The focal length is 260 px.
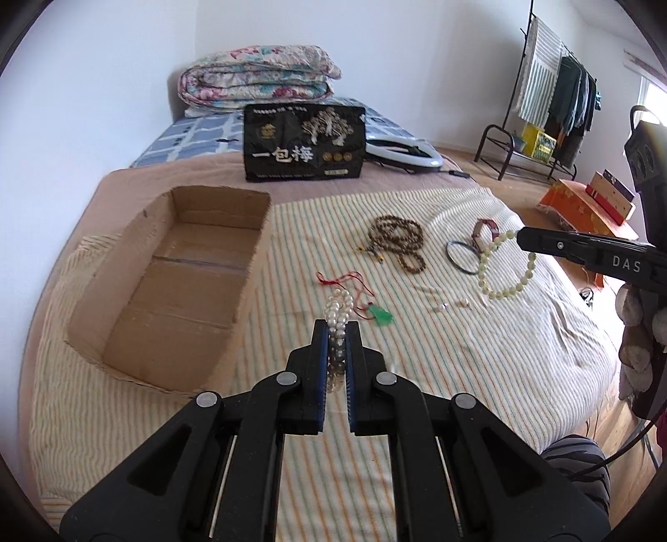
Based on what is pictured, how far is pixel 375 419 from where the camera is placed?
0.214 ft

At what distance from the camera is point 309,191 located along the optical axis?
0.447 metres

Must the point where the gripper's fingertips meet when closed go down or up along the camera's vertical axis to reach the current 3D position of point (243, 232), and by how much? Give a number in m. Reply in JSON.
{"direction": "up", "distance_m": 0.077}

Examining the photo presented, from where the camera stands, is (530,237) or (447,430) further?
(530,237)

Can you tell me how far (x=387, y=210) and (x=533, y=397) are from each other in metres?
0.363

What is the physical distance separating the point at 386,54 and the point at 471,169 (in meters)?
1.025

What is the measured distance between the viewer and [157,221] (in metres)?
0.289

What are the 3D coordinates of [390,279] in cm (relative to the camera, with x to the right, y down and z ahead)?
(6.9, 2.1, 31.6)

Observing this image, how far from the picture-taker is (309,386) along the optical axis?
0.077m

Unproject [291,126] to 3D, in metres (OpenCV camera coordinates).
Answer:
(-0.079, -0.249, 0.417)

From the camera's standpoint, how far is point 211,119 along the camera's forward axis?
2.786 ft

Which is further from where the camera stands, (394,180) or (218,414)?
(394,180)

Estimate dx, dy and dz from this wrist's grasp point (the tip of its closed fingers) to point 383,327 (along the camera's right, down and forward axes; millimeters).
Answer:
(53, 34, 135)

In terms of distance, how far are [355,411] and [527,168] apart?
3.031 m

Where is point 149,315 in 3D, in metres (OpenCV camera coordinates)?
(-0.205, 0.058, 0.225)

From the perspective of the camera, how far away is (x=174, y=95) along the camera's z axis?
2.703ft

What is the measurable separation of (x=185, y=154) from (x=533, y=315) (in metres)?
0.849

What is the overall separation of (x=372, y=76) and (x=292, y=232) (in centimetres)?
160.9

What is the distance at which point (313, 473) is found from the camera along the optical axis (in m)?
0.156

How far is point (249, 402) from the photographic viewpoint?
0.215 feet

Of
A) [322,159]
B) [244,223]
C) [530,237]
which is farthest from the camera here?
[322,159]

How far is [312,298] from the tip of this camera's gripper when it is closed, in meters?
0.152

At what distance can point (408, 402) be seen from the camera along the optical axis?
0.066 m

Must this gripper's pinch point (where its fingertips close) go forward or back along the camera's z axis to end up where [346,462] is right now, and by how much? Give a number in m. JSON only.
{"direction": "forward", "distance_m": 0.035}

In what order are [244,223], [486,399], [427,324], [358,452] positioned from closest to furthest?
[358,452] → [486,399] → [427,324] → [244,223]

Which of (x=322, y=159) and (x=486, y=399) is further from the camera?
(x=322, y=159)

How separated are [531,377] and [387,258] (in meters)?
0.257
